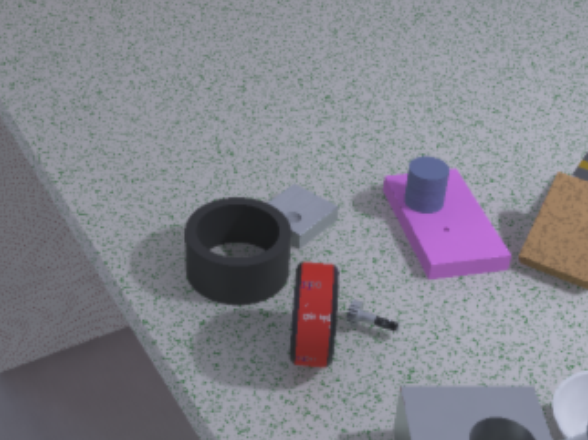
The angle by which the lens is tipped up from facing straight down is 51 degrees.
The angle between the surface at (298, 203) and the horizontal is 2 degrees.
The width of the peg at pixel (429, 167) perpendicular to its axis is 1.5 inches.
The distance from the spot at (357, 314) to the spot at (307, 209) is 6.0 inches.
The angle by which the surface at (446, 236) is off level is 0 degrees.
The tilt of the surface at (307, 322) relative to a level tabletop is 54 degrees.
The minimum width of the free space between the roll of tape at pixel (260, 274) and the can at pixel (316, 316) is 1.2 inches.
